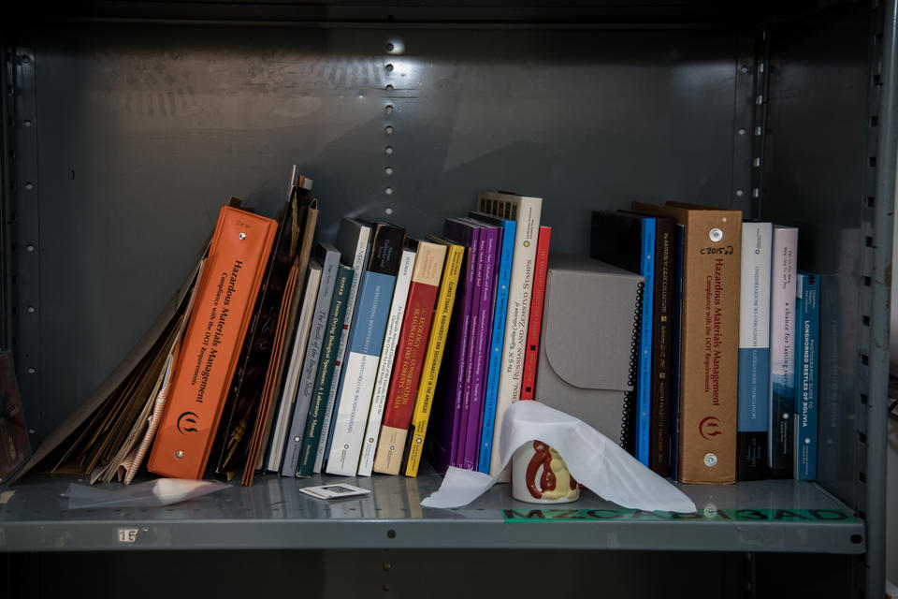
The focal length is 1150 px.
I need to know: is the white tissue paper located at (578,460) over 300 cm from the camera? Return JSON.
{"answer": false}
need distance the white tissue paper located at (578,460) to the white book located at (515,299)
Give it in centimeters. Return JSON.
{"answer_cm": 17.5}
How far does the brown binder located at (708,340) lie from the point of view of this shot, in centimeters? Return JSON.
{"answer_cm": 117.3}
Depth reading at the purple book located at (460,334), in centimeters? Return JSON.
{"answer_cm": 119.0}
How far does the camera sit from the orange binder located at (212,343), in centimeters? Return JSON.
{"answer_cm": 115.1}
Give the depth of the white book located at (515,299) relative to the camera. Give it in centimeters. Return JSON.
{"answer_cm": 117.6}
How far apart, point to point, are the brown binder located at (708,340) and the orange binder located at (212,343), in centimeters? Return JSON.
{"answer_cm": 50.1}
